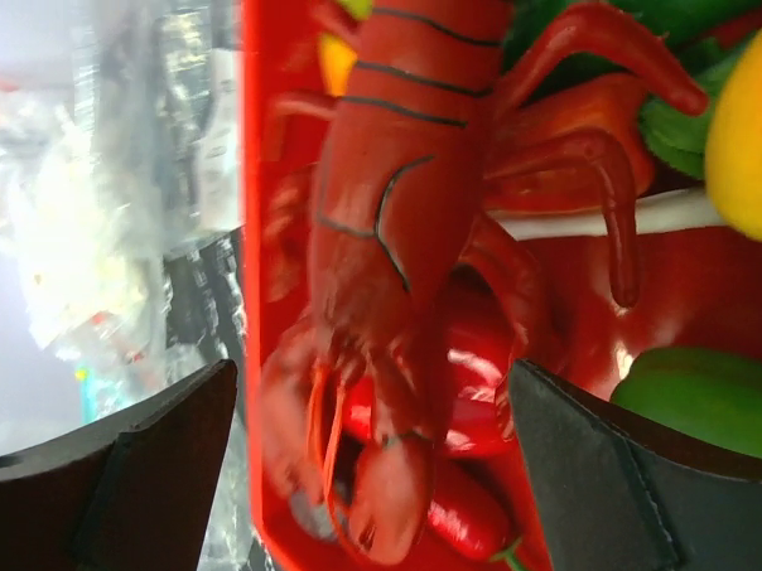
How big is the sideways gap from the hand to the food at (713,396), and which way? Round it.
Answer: 0.09 meters right.
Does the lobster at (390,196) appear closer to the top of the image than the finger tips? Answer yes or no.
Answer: Yes.
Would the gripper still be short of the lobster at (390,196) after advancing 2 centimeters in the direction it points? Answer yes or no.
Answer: Yes.
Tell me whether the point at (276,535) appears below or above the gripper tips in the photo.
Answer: Below.
